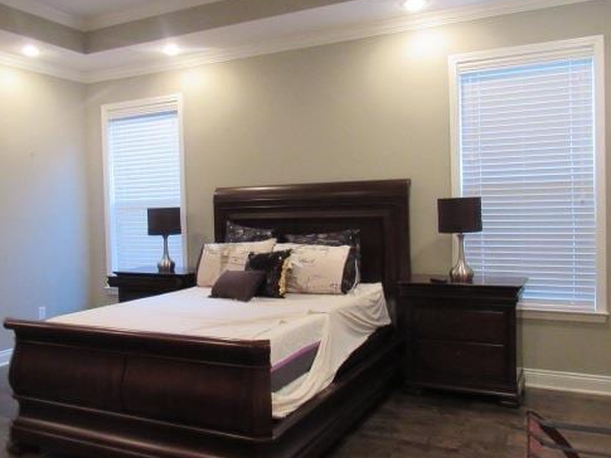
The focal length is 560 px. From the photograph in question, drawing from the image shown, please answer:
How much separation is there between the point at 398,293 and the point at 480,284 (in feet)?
1.96

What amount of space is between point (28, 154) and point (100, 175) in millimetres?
805

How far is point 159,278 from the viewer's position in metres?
4.83

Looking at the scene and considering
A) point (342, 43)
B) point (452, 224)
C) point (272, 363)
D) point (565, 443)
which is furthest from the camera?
point (342, 43)

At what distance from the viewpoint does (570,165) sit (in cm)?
402

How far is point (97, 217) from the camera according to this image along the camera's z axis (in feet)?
19.3

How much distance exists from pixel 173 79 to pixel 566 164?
355 centimetres

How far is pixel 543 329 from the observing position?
412 cm

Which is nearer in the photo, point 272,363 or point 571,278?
point 272,363

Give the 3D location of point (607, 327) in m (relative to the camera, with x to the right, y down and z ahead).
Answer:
(2.07, 0.68, 3.95)

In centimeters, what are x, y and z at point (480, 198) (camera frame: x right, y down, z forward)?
(126, -22, 409)

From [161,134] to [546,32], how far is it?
3485mm

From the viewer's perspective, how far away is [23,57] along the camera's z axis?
16.6 ft

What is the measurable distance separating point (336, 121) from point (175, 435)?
9.52 ft

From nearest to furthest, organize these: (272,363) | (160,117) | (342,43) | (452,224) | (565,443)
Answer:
(565,443)
(272,363)
(452,224)
(342,43)
(160,117)

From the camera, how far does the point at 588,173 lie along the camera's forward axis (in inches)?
156

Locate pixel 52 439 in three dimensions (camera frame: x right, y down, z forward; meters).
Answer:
(-1.37, 1.14, 2.99)

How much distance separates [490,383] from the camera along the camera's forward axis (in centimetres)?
380

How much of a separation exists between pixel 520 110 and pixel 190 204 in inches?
118

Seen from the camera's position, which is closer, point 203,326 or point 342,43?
point 203,326

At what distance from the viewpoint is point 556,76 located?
404 centimetres

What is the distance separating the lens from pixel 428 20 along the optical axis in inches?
171

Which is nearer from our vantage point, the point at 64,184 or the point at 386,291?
the point at 386,291
